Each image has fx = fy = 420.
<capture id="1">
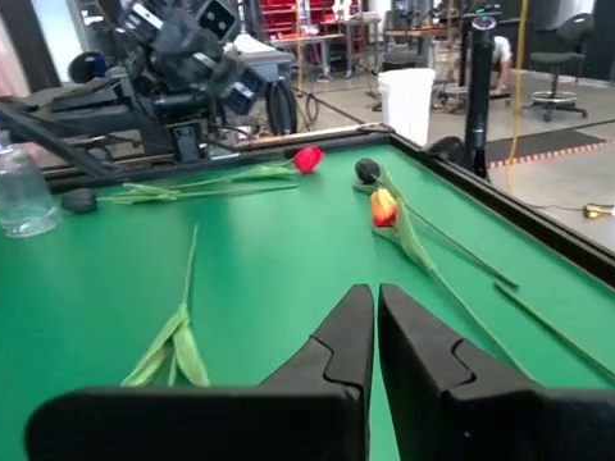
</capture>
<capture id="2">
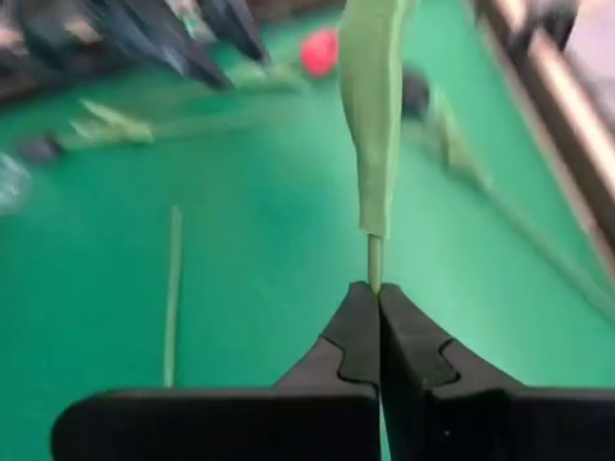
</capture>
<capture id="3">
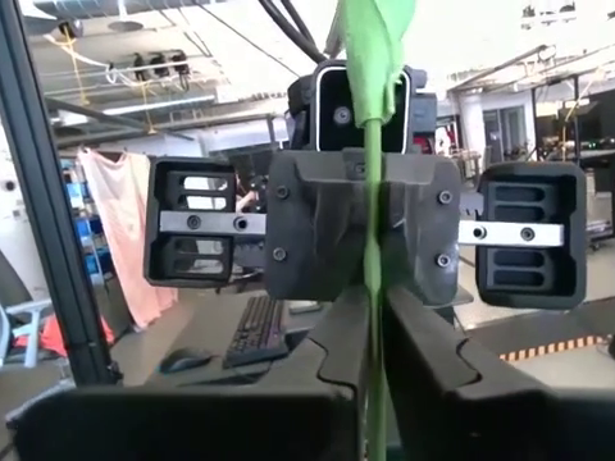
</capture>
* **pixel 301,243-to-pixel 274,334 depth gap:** 37.1 in
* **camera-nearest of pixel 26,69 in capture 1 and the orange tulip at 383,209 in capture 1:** the orange tulip at 383,209 in capture 1
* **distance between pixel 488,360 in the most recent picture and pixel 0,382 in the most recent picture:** 167.6 in
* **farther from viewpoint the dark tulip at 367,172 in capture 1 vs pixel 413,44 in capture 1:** pixel 413,44 in capture 1
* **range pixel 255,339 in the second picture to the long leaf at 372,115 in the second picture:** 11.9 in
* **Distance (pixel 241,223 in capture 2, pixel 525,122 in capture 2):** 12.3 in
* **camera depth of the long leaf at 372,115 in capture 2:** 4.1 in
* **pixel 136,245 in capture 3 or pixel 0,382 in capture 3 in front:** pixel 0,382 in capture 3
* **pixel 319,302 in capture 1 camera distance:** 14.6 in
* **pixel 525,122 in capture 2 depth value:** 16.1 in
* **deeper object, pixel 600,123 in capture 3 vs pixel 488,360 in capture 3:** pixel 600,123 in capture 3
